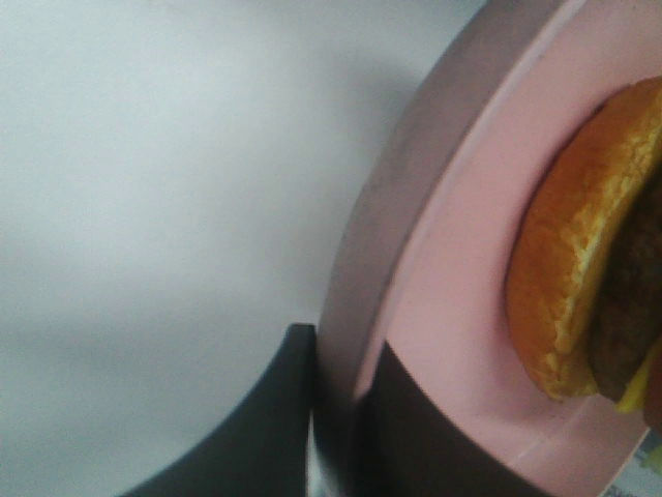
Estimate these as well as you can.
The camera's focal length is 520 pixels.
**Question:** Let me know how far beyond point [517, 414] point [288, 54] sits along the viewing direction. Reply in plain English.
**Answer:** Just about 0.042 m.

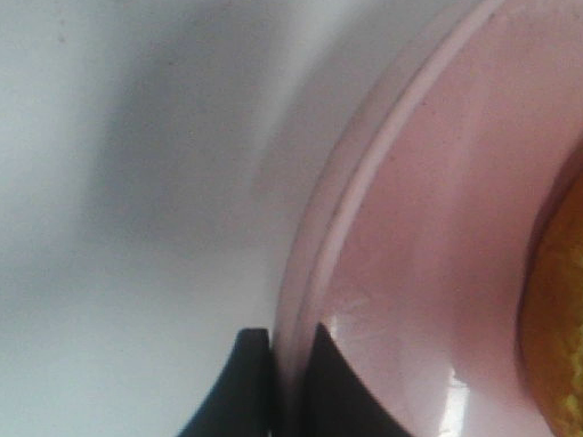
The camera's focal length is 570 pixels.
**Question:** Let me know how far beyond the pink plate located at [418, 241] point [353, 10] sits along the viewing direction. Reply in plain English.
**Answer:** Just about 0.044 m.

